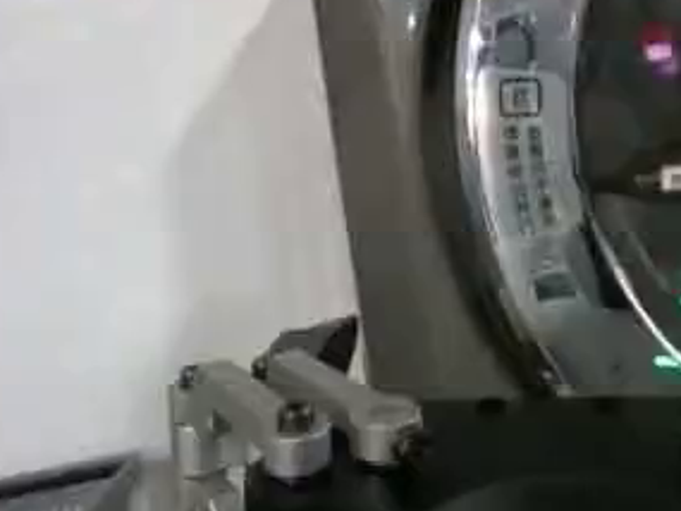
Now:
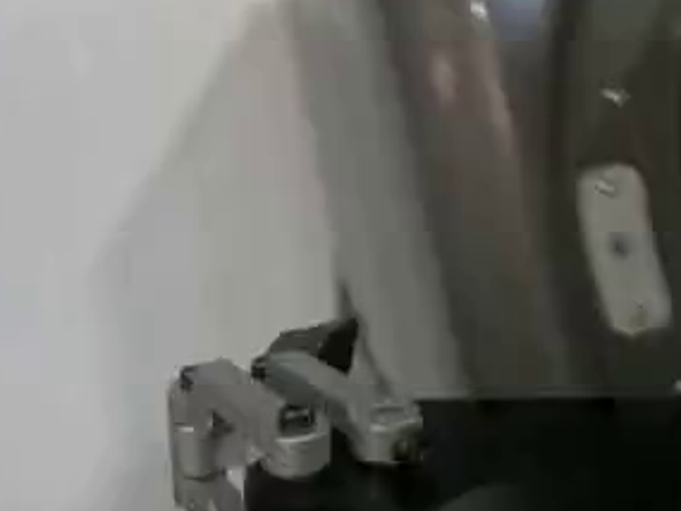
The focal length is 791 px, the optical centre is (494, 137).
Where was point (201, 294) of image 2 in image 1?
[249, 199]
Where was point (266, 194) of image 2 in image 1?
[309, 118]
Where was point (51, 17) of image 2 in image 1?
out of view
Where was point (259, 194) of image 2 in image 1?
[303, 117]
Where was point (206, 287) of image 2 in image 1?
[254, 193]
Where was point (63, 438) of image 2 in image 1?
[131, 305]
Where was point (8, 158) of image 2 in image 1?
[99, 71]
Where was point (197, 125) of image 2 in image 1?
[254, 53]
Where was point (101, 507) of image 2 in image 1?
[158, 364]
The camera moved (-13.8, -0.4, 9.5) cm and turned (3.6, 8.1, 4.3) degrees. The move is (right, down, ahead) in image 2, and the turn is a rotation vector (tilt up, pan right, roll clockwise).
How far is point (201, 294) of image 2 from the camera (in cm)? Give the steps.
Same point in image 1: (249, 199)
Lens distortion: small
Corrected for the turn = (249, 199) rotated by (-3.6, -8.1, -4.3) degrees = (125, 278)
Parallax in x = 125 - 201 = -76 px
Pixels from centre = 125 - 494 = -369 px
Depth = (focal length * move right - pixels from centre * move ahead) / parallax = (791 * (-13.8) - (-369) * 9.5) / (-76) = (-10915.8 - (-3505.5)) / (-76) = -7410.3 / (-76) = 97.5 cm
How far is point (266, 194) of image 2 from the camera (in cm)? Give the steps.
Same point in image 1: (309, 118)
Lens distortion: small
Corrected for the turn = (309, 118) rotated by (-3.6, -8.1, -4.3) degrees = (187, 187)
Parallax in x = 187 - 266 = -79 px
Pixels from centre = 187 - 494 = -307 px
Depth = (focal length * move right - pixels from centre * move ahead) / parallax = (791 * (-13.8) - (-307) * 9.5) / (-79) = (-10915.8 - (-2916.5)) / (-79) = -7999.3 / (-79) = 101.3 cm
